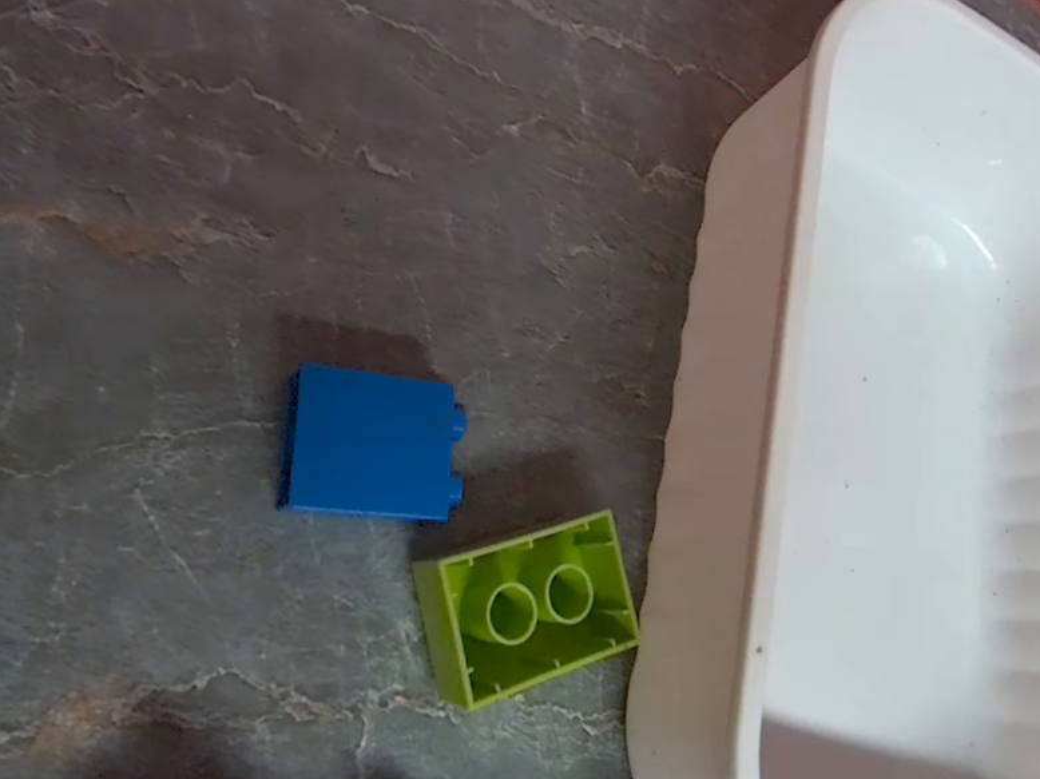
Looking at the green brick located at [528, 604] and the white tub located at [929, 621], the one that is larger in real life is the white tub.
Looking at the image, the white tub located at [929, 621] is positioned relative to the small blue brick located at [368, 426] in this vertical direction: down.
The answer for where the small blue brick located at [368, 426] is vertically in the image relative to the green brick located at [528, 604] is up.
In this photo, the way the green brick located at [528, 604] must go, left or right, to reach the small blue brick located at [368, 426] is left.
